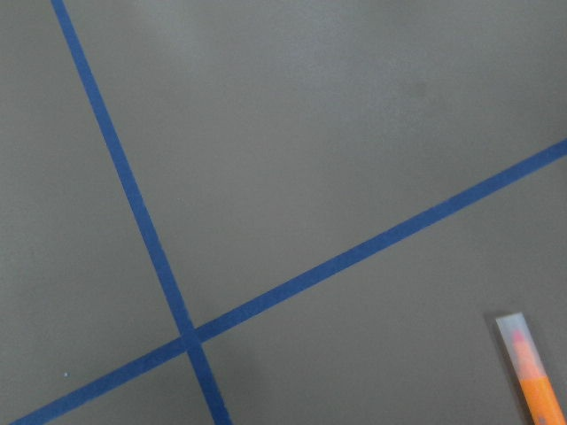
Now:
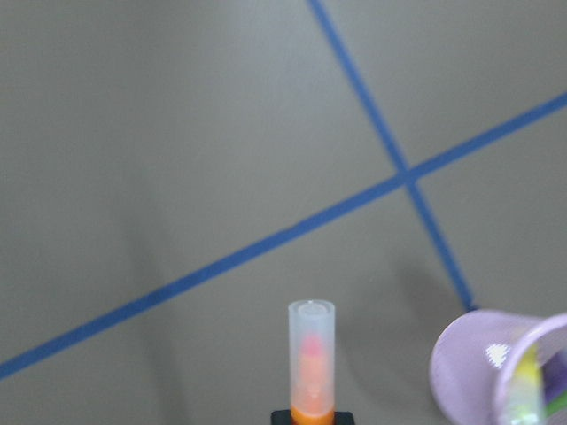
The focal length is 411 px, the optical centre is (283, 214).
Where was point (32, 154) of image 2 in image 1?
[305, 76]
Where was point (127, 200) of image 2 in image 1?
[409, 110]
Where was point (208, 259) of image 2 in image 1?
[508, 161]
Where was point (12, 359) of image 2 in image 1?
[316, 270]
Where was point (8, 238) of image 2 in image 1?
[294, 153]
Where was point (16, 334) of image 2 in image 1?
[316, 244]
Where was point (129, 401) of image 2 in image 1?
[452, 310]
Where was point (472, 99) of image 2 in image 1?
out of view
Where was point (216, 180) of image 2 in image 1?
[498, 85]
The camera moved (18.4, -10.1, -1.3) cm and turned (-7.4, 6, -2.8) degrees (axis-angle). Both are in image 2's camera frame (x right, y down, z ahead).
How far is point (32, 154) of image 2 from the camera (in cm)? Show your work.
Same point in image 1: (305, 76)
Lens distortion: small
With the camera's turn undone = (305, 76) rotated by (7.4, -6, 2.8) degrees = (270, 14)
Disparity in x = 270 − 32 = 238 px
Pixels from centre = 270 − 283 = -13 px
Depth = (focal length × move right − pixels from centre × move ahead) / disparity = (411 × 18.4 − (-13) × (-1.3)) / 238 = (7562.4 − 16.9) / 238 = 7545.5 / 238 = 31.7 cm
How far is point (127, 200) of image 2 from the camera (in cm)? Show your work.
Same point in image 1: (409, 110)
Lens distortion: small
With the camera's turn undone = (409, 110) rotated by (7.4, -6, 2.8) degrees = (374, 60)
Disparity in x = 374 − 127 = 247 px
Pixels from centre = 374 − 283 = 91 px
Depth = (focal length × move right − pixels from centre × move ahead) / disparity = (411 × 18.4 − 91 × (-1.3)) / 247 = (7562.4 − (-118.3)) / 247 = 7680.7 / 247 = 31.1 cm
